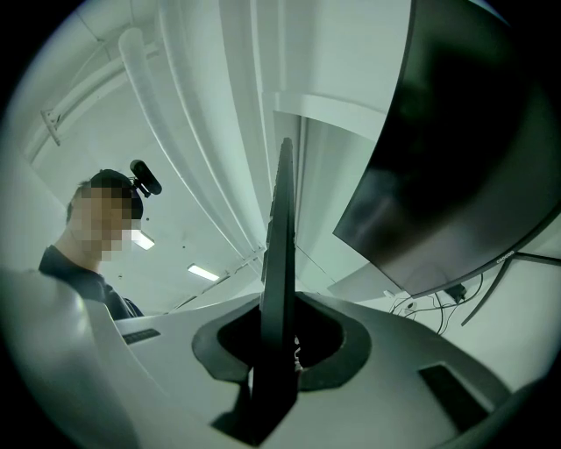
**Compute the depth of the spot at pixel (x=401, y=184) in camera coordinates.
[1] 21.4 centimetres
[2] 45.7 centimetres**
1

